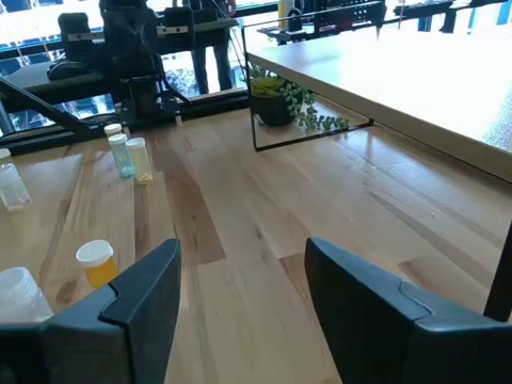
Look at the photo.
Query: Which side should I shove the yellow bottle at x=96, y=252 from, right or left, so it slides out of the frame across the closer side edge?
(1) right (2) left
Result: 1
Query: Suppose the planner mirrors the frame horizontally. Which side, right or left, holds the cap at x=117, y=139?
(1) right (2) left
Result: 1
